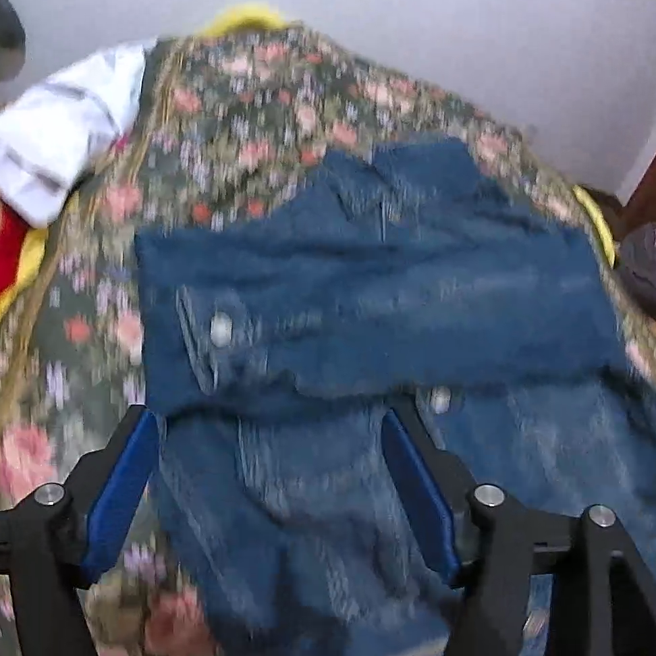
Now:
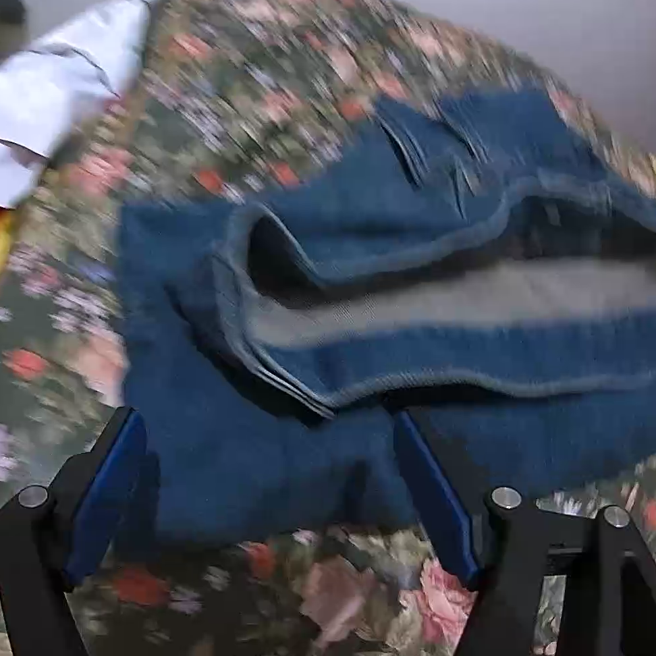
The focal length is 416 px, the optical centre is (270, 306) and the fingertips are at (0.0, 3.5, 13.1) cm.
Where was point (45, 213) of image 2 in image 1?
[76, 231]
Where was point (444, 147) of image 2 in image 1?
[373, 188]
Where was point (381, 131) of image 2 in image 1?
[325, 178]
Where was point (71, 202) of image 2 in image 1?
[95, 223]
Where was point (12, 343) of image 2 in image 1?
[65, 319]
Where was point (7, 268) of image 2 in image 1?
[52, 267]
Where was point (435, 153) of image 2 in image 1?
[366, 193]
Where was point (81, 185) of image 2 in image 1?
[102, 211]
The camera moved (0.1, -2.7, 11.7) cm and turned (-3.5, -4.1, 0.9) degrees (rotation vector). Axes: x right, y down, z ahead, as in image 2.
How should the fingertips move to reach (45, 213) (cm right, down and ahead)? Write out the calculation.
Same point in image 1: (76, 231)
Lens distortion: too large to triangulate
Depth by eye: about 26.0 cm
Right of the camera: about -16.0 cm
Down from the camera: about -6.6 cm
Offset = (right, down, depth) - fingertips = (-16.0, -6.6, 26.0) - (0.0, 3.5, 13.1) = (-16.0, -10.1, 12.9) cm
Is that point where the fingertips would close? no
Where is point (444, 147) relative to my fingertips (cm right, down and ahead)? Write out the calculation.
Same point in image 1: (373, 188)
Lens distortion: too large to triangulate
Depth by eye: about 28.3 cm
Right of the camera: about 13.4 cm
Down from the camera: about -12.3 cm
Offset = (right, down, depth) - fingertips = (13.4, -12.3, 28.3) - (0.0, 3.5, 13.1) = (13.4, -15.8, 15.2) cm
Is that point where the fingertips would close? no
